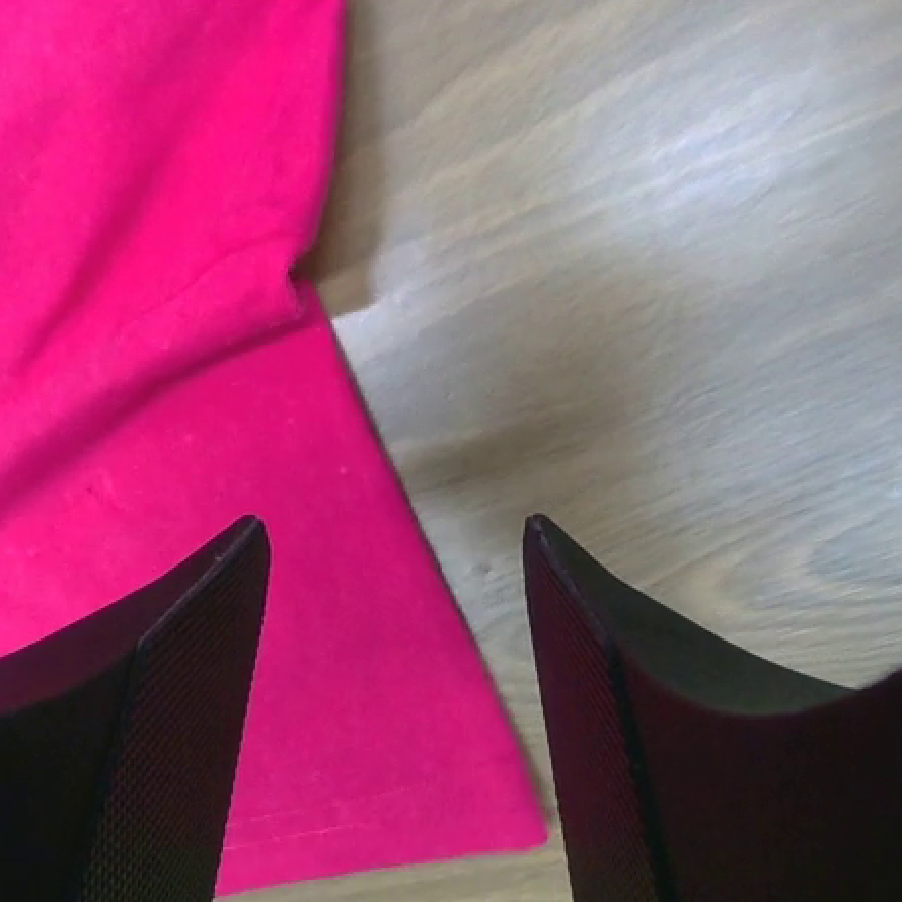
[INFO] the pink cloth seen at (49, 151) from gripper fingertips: 13.0 cm
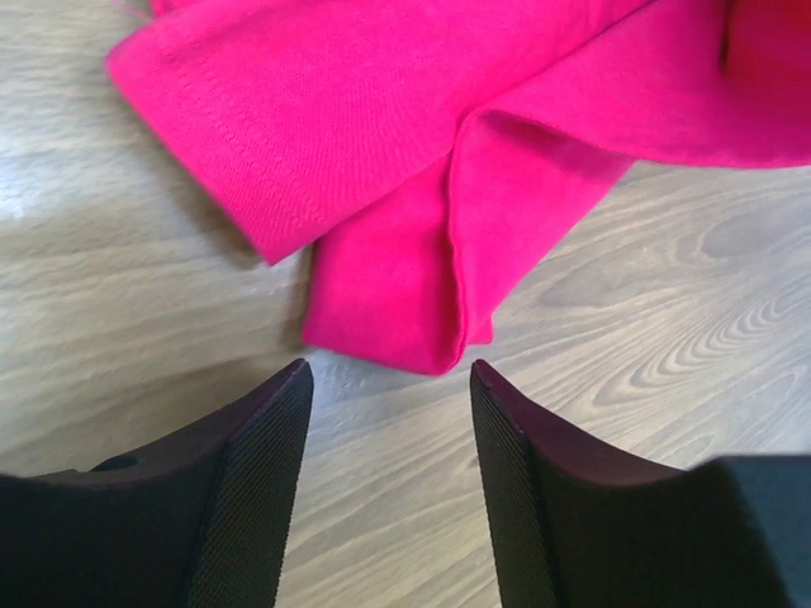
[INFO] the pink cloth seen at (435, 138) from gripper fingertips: 7.9 cm
